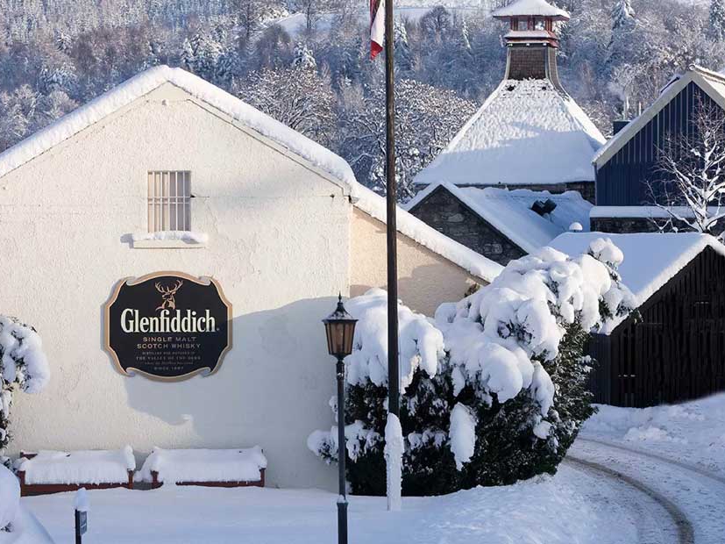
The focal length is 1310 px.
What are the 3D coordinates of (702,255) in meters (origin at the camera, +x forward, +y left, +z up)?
(29.49, -7.67, 0.37)

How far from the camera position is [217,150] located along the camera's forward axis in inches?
820

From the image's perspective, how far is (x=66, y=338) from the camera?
20.7 meters

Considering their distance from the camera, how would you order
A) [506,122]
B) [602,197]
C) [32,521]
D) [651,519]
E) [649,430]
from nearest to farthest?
[32,521] < [651,519] < [649,430] < [602,197] < [506,122]

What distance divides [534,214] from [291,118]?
30830 mm

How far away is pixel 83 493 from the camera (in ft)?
39.2

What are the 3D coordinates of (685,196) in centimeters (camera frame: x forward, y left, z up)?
(4049, -1001, 232)

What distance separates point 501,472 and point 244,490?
3.96 m

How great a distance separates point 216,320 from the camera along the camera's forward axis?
2079 centimetres

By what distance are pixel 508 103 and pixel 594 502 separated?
43092mm

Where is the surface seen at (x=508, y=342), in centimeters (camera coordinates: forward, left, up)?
(1986, -221, -107)

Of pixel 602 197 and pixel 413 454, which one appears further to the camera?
pixel 602 197

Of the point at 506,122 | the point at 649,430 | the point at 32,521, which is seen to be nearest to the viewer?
the point at 32,521

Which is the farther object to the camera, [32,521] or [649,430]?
[649,430]

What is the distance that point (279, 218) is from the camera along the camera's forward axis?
817 inches

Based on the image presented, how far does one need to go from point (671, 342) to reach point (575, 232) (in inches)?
311

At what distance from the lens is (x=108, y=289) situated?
2072 cm

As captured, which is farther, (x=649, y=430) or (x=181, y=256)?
(x=649, y=430)

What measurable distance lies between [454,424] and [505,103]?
4275cm

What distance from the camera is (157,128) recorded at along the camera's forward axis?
20.8 meters

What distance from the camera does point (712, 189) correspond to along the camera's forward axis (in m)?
38.1

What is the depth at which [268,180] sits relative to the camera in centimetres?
2079

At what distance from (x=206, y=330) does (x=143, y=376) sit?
124 cm
